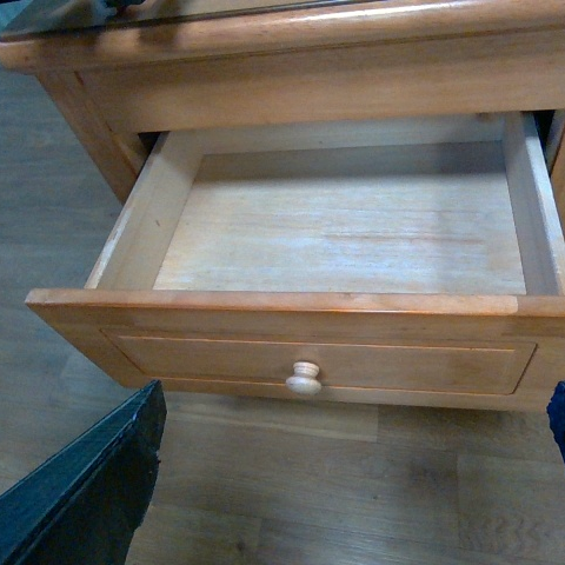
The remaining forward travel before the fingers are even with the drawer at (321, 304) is 164 mm.
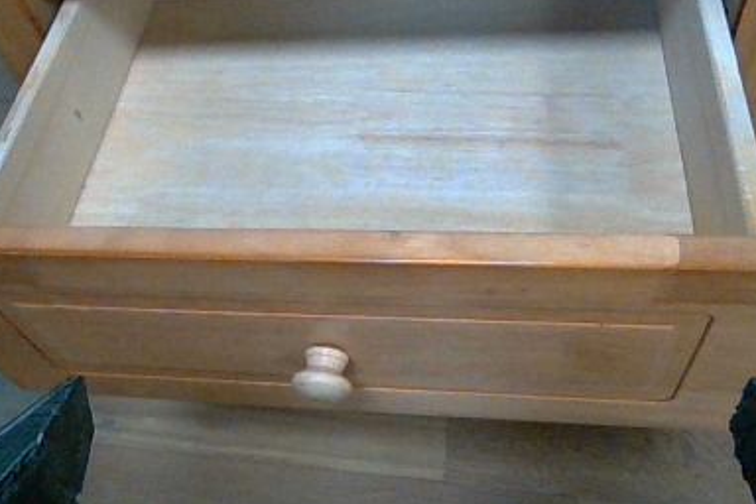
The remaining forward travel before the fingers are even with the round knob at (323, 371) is 183 mm.
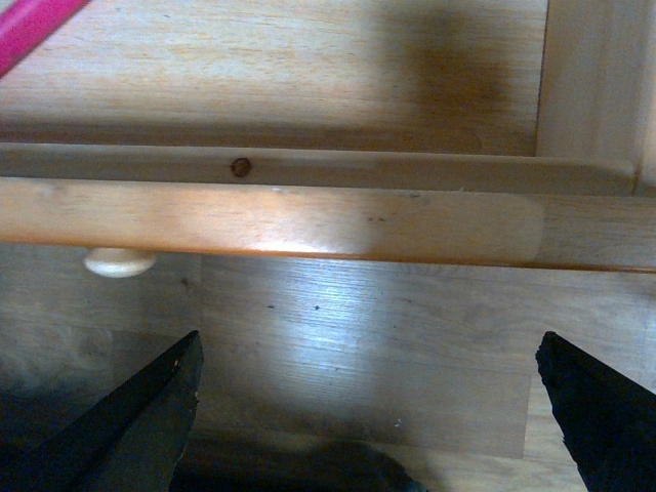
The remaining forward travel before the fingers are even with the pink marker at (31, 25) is 130 mm.
